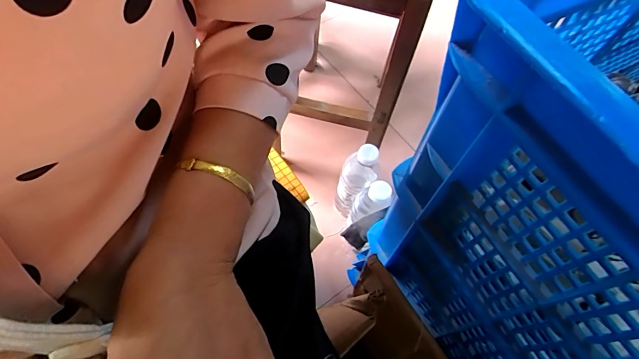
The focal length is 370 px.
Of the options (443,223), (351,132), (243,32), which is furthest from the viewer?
(351,132)

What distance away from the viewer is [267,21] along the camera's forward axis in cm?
23.7

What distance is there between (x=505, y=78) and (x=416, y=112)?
0.660 m

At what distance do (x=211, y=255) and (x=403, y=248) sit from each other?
282 mm

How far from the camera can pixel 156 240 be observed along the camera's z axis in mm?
202

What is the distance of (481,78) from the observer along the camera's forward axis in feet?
0.724

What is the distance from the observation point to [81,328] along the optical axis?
0.615 feet

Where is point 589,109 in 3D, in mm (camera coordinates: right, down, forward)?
(115, -30, 157)

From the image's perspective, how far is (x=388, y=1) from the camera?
0.385 m

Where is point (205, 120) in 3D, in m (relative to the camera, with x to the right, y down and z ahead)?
(-0.072, -0.037, 0.234)

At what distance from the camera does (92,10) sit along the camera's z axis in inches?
4.90

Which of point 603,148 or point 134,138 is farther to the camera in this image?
point 134,138

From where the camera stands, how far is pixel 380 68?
0.868 m

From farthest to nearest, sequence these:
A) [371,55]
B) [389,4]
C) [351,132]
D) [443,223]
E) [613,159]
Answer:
[371,55] → [351,132] → [389,4] → [443,223] → [613,159]

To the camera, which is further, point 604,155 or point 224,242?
point 224,242

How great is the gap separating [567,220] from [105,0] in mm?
249

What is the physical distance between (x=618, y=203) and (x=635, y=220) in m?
0.010

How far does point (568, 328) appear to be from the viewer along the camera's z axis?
0.241 meters

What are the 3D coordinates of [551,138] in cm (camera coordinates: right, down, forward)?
(12.5, -2.2, 19.9)

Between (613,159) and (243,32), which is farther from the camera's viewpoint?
(243,32)

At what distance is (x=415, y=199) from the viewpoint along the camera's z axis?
1.191ft

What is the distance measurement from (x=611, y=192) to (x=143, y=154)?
249 mm

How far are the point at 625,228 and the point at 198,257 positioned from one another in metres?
0.219
